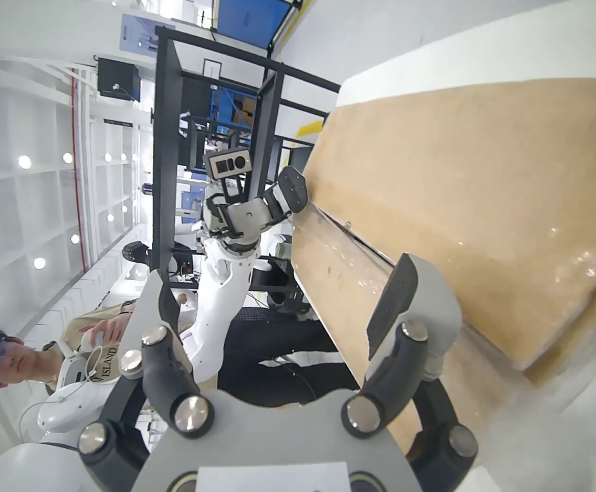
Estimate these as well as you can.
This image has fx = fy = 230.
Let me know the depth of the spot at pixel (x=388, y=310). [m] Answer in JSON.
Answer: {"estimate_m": 0.087}
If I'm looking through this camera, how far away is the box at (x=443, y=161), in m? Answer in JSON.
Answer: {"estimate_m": 0.152}
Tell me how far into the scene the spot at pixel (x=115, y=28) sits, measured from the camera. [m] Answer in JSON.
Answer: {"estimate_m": 2.767}
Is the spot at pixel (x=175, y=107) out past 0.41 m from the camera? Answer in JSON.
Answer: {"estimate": true}
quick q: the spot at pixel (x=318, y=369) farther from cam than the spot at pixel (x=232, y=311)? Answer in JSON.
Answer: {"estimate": true}
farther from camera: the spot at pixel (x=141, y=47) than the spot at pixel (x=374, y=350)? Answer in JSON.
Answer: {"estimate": true}
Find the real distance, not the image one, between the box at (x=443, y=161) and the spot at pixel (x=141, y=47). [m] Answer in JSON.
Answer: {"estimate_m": 4.494}
